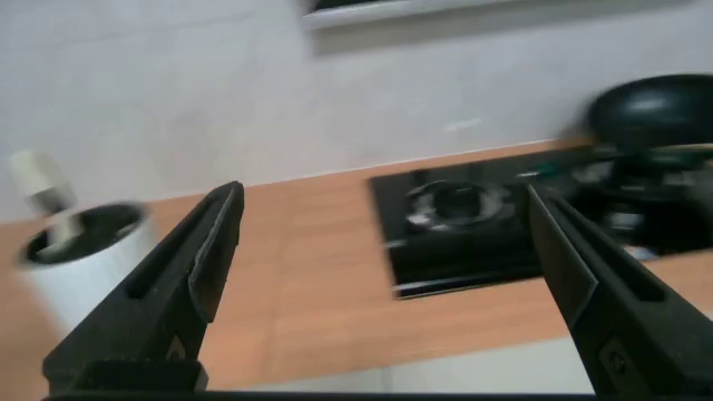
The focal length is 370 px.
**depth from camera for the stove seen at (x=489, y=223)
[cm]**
67.0 centimetres.

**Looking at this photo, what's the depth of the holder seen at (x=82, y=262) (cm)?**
39.4 centimetres.

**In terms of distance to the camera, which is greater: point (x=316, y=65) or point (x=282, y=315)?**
Point (x=316, y=65).

